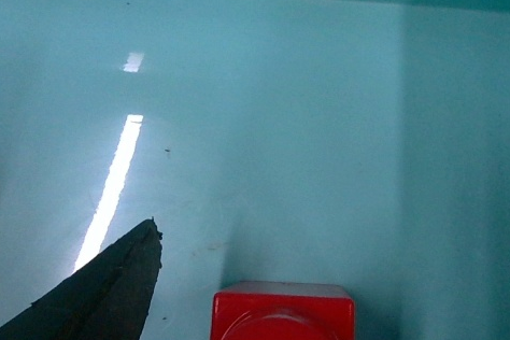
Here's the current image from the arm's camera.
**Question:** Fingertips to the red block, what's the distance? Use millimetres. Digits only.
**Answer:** 30

